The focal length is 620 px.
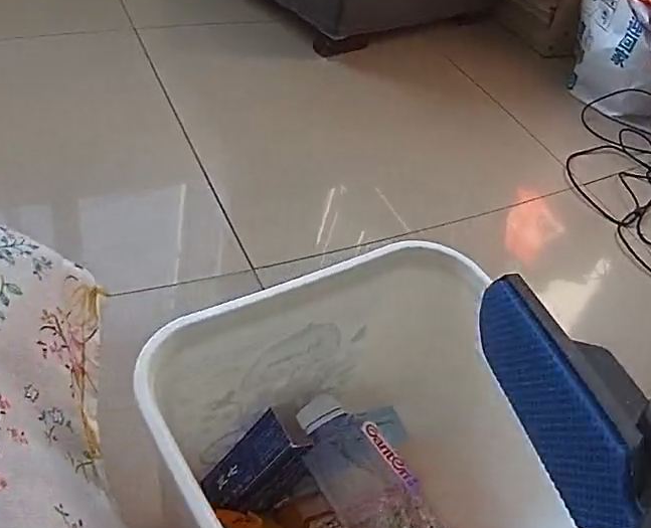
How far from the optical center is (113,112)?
0.853 metres

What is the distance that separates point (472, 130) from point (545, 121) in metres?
0.182

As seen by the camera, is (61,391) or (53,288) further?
(53,288)

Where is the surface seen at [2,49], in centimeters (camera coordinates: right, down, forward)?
(-54.4, -34.5, 90.0)

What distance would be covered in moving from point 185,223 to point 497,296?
0.660 meters

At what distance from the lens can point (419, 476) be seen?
19.21 inches

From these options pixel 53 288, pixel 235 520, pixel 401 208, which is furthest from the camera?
pixel 401 208

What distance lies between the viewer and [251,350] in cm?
36.6

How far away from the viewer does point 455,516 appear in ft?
1.524

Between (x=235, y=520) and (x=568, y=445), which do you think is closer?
(x=568, y=445)

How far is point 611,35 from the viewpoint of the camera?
3.621ft

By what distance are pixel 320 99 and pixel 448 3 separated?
44.0cm

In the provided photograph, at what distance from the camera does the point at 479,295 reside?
0.387 m

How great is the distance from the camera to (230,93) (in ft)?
3.104

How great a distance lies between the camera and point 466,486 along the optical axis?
1.482 ft

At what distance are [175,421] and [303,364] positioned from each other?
0.095 m

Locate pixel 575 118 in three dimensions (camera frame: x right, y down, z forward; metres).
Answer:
(0.497, -0.259, 1.131)

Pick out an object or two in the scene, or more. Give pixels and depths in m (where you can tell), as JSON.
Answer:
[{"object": "clear plastic bottle", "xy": [379, 503]}, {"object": "white trash bin", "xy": [394, 282], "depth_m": 0.404}]
